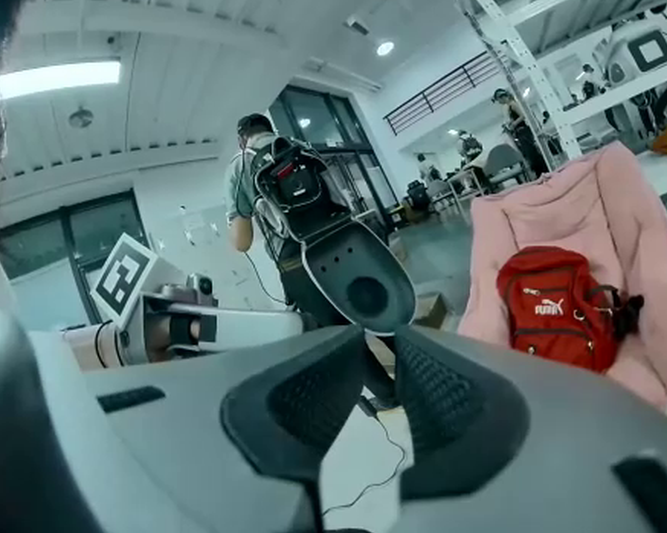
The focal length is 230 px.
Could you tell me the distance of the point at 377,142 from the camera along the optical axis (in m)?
6.039

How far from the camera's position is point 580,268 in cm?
42.0

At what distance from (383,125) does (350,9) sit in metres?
5.258

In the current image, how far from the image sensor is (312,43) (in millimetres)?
1498

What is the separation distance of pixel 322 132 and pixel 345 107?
1.652m

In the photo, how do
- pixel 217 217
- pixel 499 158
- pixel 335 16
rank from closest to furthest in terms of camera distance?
1. pixel 335 16
2. pixel 499 158
3. pixel 217 217

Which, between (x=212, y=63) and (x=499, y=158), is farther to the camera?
(x=499, y=158)

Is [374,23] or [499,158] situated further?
[374,23]

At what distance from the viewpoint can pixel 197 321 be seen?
0.530ft

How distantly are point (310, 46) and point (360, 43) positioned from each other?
425.6 cm

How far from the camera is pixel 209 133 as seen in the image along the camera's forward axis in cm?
266.1

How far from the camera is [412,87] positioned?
16.027ft

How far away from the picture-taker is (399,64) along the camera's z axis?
16.118ft

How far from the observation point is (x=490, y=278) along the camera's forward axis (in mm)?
658

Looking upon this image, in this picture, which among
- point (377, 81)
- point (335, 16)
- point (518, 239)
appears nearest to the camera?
point (518, 239)

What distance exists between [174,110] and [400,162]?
18.050 feet

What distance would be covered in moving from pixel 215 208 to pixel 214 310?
2.955 metres

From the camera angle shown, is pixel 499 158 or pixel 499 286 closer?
pixel 499 286

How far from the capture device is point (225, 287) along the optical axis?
2465mm

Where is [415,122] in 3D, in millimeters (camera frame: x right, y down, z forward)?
(2198, -3942, 5257)

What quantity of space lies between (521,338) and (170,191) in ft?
10.709

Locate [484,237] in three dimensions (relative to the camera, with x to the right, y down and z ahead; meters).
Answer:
(0.550, -0.089, 0.726)

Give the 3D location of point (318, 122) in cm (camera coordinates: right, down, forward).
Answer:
(-49.0, -346.1, 498.0)
